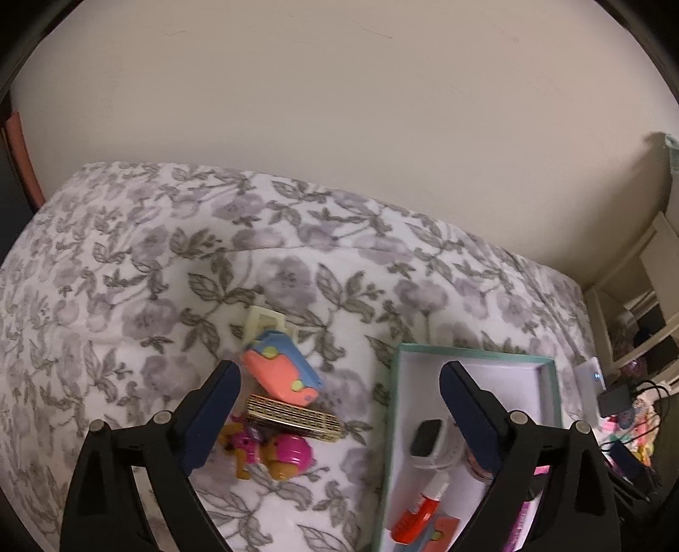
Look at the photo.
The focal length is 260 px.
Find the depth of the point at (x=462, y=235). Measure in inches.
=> Roughly 15.0 in.
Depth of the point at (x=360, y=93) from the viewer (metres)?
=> Looks like 0.278 m.
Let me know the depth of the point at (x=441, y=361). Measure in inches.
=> The depth is 10.0 in.
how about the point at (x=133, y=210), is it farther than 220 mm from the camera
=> yes
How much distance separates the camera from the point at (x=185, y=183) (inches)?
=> It's roughly 14.2 in from the lens.
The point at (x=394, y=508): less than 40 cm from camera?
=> yes
